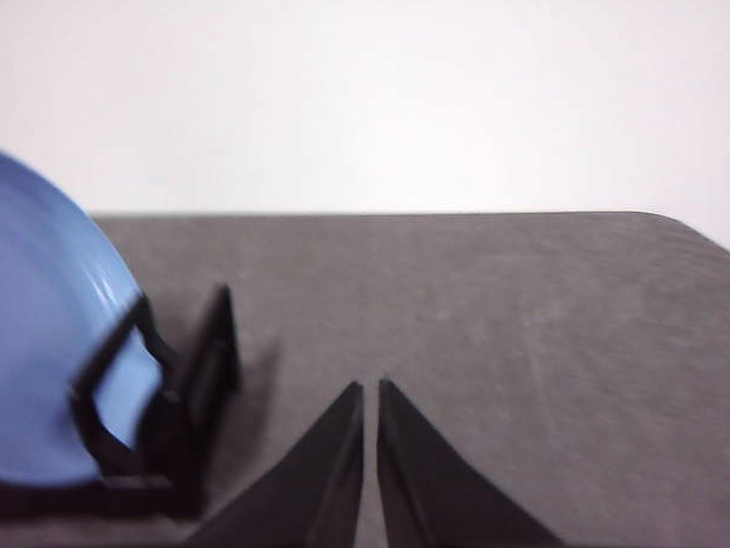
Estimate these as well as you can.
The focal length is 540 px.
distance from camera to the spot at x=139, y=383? I'd estimate 35.5 cm.
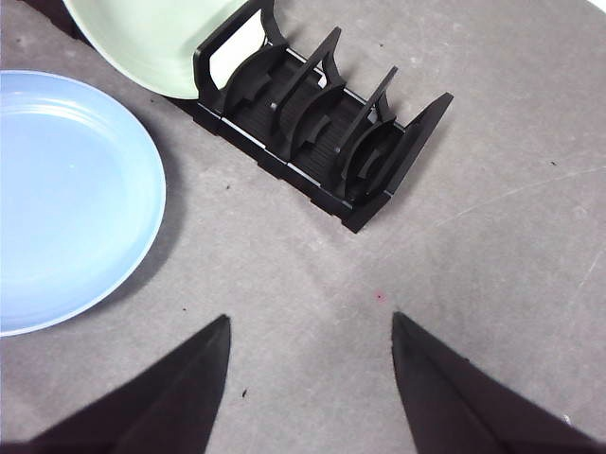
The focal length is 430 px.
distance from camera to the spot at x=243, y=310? I'd estimate 33.0 cm.
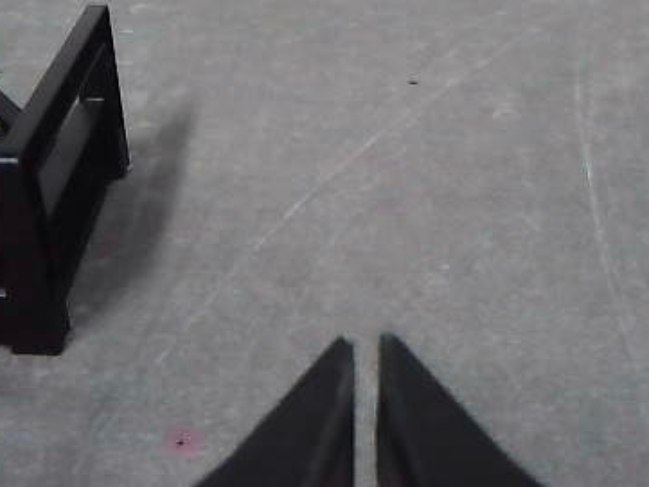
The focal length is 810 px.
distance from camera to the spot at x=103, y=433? I'd estimate 26.0 cm.
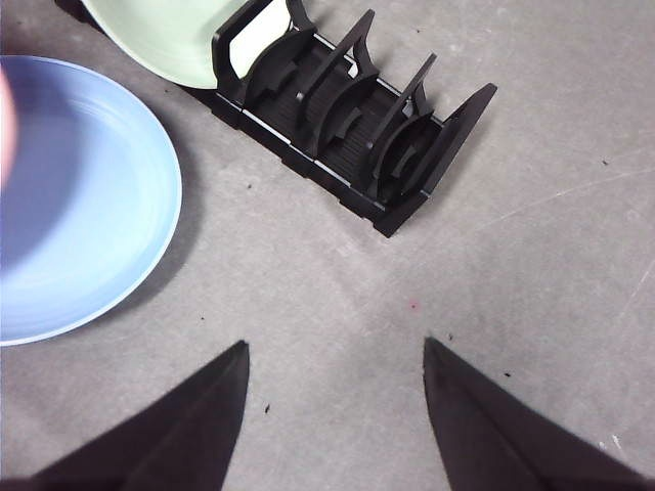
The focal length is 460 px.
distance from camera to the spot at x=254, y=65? I'd estimate 34.8 cm.
